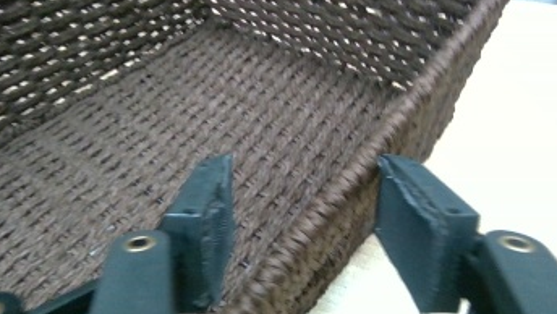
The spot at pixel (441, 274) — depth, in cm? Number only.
7.1
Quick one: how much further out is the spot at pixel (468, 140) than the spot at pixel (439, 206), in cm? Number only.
19.2
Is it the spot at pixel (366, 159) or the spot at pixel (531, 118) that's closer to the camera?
spot at pixel (366, 159)
